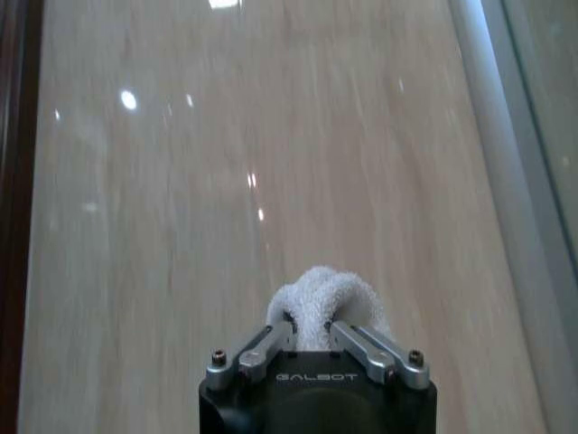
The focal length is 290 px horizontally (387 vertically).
Operator: depth from camera for the towel located at column 322, row 303
Use inches. Round it.
Robot: Around 7 inches.
Operator: depth from camera for pixel column 434, row 345
Use inches. Round it.
Robot: Around 11 inches.
Operator: depth from camera for pixel column 77, row 398
Use inches. Round it.
Robot: Around 11 inches.
